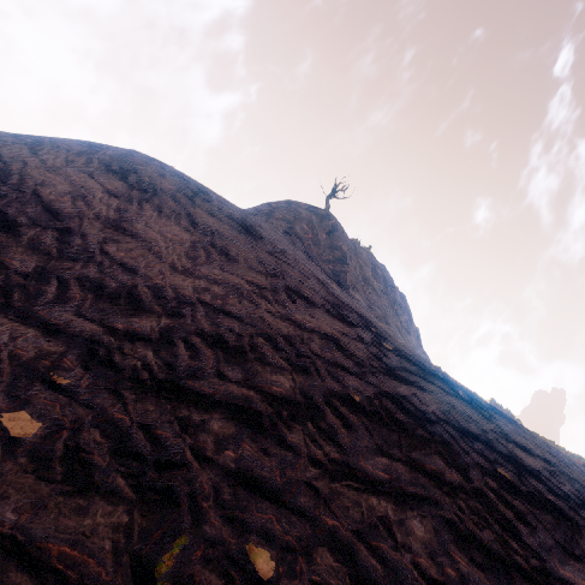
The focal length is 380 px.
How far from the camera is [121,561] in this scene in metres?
3.46

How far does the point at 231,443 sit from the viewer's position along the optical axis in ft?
17.7

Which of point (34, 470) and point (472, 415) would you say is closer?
point (34, 470)

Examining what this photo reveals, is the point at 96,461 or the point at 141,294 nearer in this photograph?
the point at 96,461

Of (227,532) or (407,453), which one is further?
(407,453)

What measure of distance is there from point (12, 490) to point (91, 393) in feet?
6.20

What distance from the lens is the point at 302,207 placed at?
29463 millimetres

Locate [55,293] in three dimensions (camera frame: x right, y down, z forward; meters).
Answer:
(-4.65, 0.03, 7.99)

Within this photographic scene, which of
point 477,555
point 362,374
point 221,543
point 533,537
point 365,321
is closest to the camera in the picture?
point 221,543

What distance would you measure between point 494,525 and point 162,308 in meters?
7.32

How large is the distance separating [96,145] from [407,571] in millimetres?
17200

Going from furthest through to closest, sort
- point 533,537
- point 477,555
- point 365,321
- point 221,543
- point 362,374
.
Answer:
point 365,321, point 362,374, point 533,537, point 477,555, point 221,543

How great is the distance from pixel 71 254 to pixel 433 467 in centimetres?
910

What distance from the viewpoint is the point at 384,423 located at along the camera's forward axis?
23.2 ft

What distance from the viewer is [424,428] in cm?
736

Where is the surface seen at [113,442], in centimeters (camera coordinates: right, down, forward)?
(-212, 180, 480)

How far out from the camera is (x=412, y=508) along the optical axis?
17.3 ft

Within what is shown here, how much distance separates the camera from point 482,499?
595 centimetres

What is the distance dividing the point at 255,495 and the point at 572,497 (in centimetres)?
647

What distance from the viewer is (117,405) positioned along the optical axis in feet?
18.0

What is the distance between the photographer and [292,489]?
4905 millimetres

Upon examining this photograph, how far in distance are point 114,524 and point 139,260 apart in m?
7.71

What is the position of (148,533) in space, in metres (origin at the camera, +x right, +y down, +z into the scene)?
(-1.35, 2.30, 3.79)
